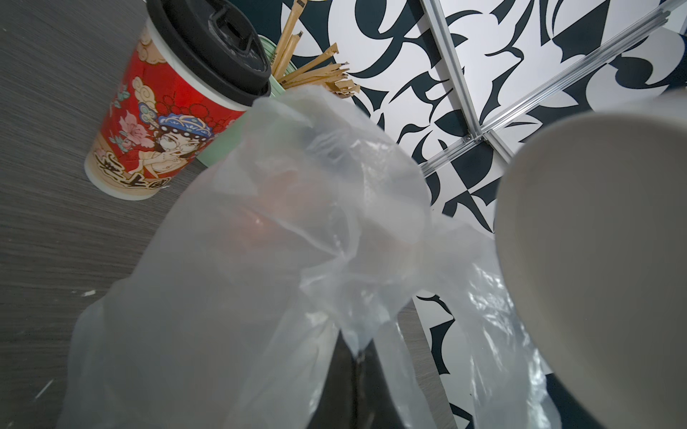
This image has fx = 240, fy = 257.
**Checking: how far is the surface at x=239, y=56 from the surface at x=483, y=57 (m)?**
0.700 m

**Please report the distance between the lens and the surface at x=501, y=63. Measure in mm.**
668 mm

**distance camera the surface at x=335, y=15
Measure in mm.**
501 mm

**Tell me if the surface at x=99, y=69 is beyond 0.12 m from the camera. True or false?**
true

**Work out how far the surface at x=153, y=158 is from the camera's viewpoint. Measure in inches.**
7.9 in

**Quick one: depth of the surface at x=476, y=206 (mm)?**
779 mm

